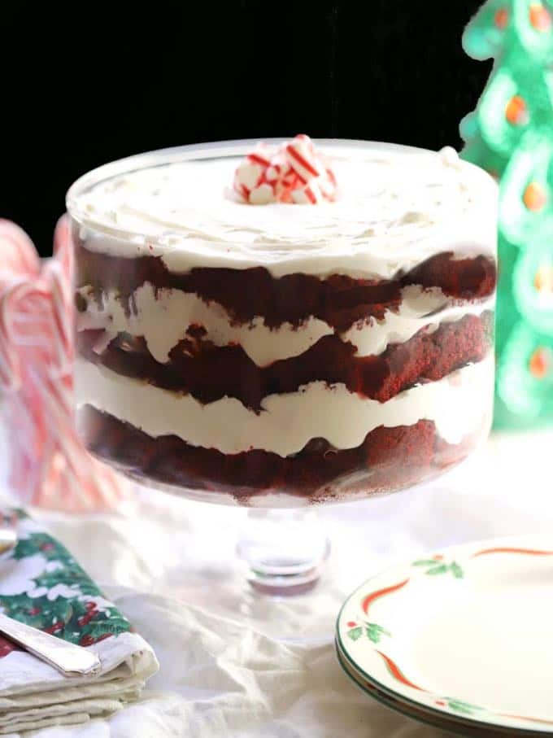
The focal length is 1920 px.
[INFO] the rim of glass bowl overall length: 20cm.
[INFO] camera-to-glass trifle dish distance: 83cm.
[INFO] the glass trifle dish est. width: 18cm.
